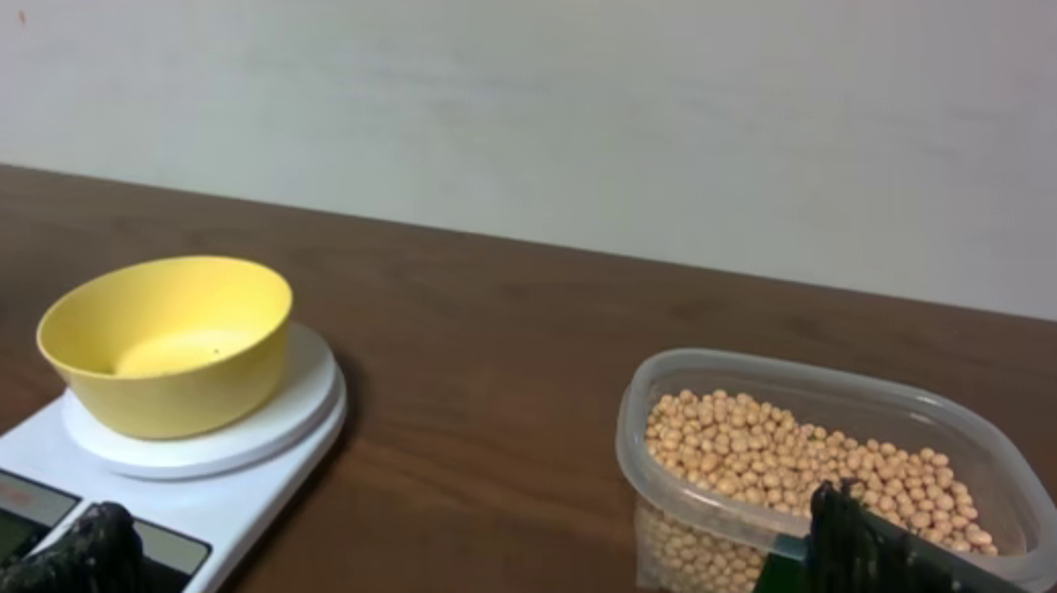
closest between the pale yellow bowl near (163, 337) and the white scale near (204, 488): The white scale
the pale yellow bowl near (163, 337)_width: 11.1 cm
